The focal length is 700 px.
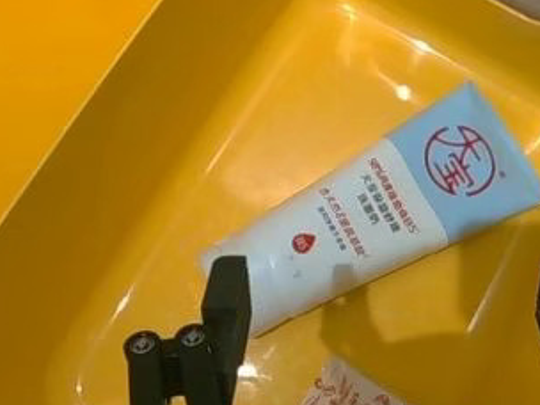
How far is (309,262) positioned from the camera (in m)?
0.34

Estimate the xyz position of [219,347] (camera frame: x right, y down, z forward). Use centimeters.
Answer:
(-1.0, 3.1, 15.5)

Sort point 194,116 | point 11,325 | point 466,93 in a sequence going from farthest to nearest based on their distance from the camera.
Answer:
point 194,116 → point 466,93 → point 11,325

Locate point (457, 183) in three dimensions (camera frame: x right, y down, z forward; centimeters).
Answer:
(9.1, -0.9, 33.3)

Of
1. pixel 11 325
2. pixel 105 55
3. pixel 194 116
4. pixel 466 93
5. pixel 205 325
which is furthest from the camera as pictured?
pixel 105 55

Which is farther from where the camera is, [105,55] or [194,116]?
[105,55]

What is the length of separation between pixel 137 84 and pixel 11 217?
0.07 m

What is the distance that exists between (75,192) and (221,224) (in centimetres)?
9.5

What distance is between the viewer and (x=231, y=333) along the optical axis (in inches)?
6.20

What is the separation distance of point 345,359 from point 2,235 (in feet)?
0.58

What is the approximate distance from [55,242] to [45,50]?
0.472 ft

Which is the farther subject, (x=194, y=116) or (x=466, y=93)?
(x=194, y=116)

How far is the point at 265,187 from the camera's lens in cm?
37.7

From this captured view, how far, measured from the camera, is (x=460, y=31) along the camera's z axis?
14.14 inches

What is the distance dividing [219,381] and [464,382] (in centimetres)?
23.4

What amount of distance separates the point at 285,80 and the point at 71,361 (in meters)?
0.18

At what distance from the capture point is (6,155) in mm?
395

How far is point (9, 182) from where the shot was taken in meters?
0.39

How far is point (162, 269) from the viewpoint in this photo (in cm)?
37.3

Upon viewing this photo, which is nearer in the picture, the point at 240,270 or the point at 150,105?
the point at 240,270

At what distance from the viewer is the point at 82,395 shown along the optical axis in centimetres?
36.5

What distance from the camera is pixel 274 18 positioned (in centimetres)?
38.3

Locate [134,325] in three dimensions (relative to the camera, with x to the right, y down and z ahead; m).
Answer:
(-0.067, 0.062, 0.370)
